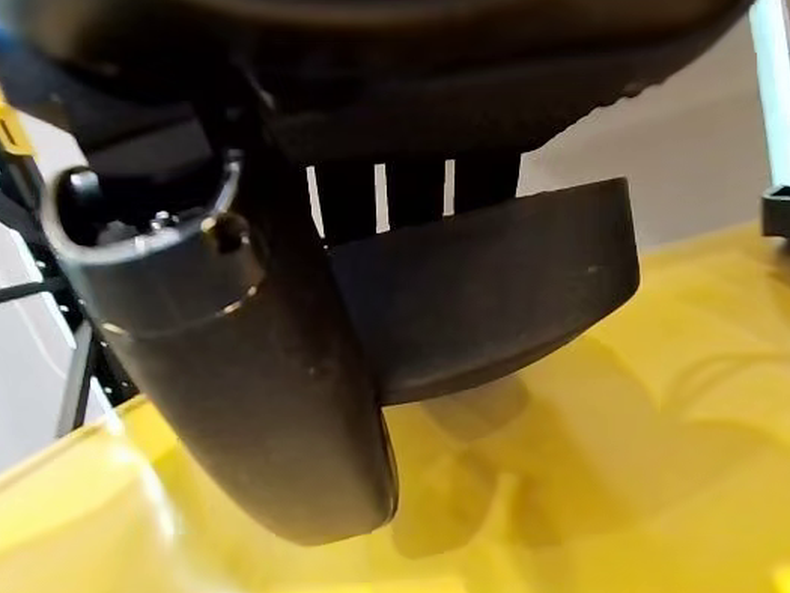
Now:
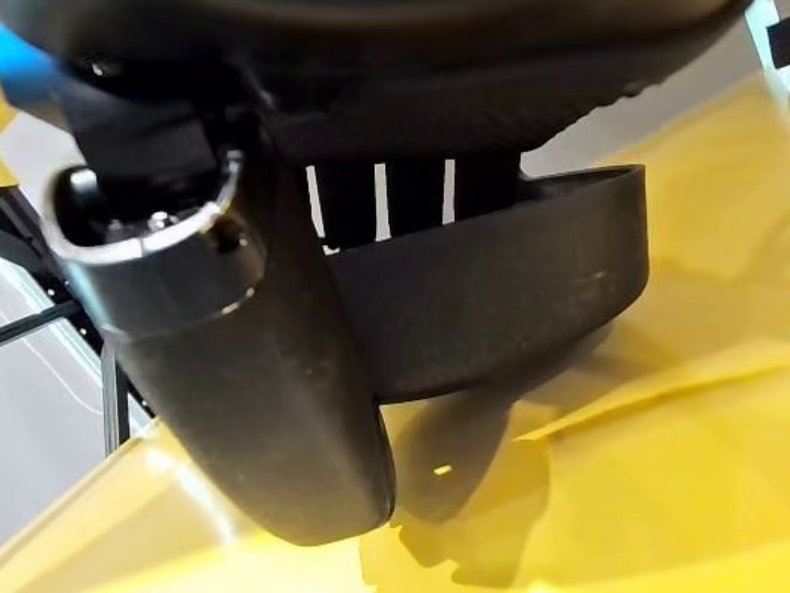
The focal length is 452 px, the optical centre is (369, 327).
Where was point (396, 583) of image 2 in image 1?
out of view
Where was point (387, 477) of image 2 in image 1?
on the gripper
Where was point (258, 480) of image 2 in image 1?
on the gripper
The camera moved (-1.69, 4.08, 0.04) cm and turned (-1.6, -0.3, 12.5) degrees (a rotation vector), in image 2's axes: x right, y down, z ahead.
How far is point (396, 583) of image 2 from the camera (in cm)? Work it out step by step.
Match in image 1: out of view, so can't triangulate
Estimated depth: about 8.6 cm
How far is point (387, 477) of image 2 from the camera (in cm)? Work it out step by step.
Match in image 1: it moves with the camera, so can't triangulate
Estimated depth: about 7.6 cm
